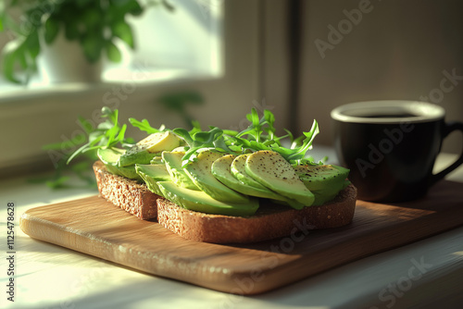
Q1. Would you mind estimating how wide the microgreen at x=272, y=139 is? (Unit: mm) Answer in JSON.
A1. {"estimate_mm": 24}

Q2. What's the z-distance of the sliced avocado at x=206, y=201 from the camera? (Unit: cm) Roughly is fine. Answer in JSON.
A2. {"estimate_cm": 62}

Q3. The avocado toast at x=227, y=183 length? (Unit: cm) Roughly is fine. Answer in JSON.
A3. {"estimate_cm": 17}

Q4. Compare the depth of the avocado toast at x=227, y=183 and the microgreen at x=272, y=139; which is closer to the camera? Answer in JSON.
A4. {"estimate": "avocado toast"}

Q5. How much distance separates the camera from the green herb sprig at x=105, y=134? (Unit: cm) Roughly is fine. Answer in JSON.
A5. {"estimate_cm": 75}

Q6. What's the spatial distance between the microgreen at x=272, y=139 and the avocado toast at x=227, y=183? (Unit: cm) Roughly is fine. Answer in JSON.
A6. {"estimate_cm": 11}

